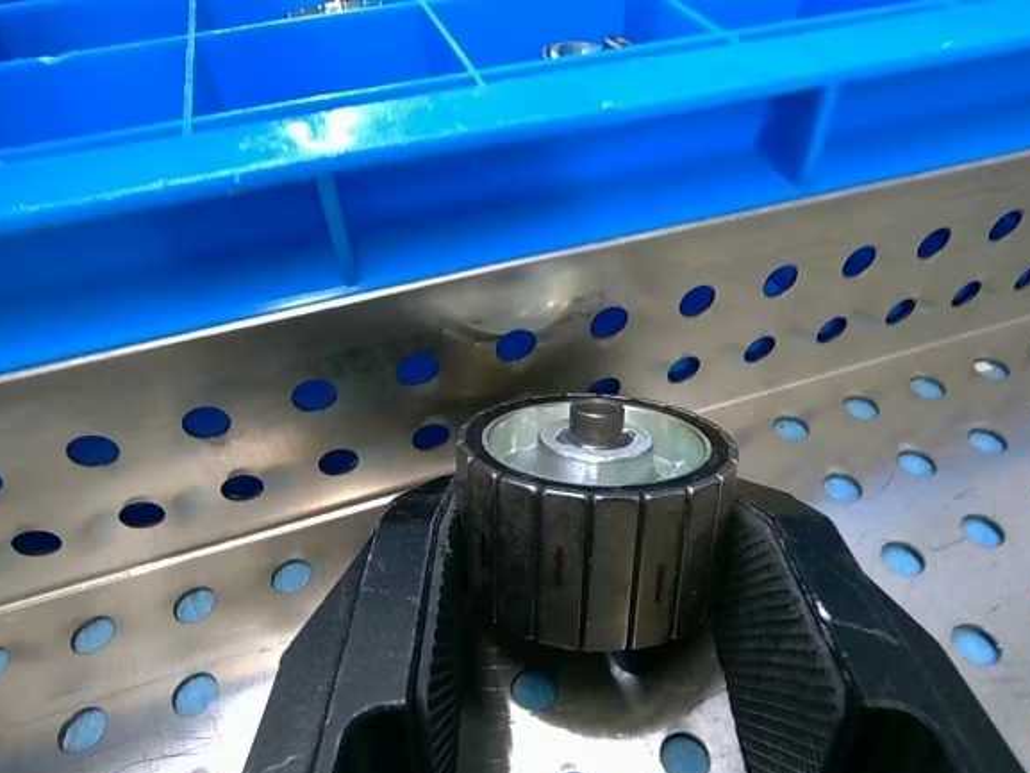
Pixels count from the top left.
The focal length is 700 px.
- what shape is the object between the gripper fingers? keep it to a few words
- a short cylinder
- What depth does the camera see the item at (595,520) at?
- The distance between the lens and the item at (595,520) is 7.6 cm.
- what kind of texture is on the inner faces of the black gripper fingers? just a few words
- fine parallel ridges
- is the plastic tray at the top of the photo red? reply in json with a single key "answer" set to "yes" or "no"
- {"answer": "no"}
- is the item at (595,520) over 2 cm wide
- yes
